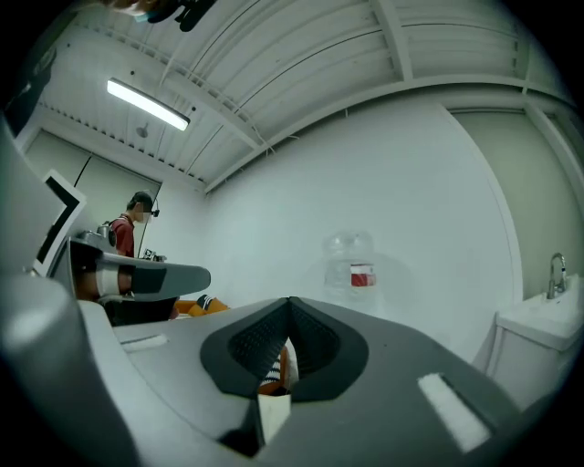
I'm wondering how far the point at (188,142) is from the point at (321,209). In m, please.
~2.40 metres
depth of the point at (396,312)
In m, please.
Depth: 0.59 metres.
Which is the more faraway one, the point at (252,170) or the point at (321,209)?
The point at (252,170) is further away.
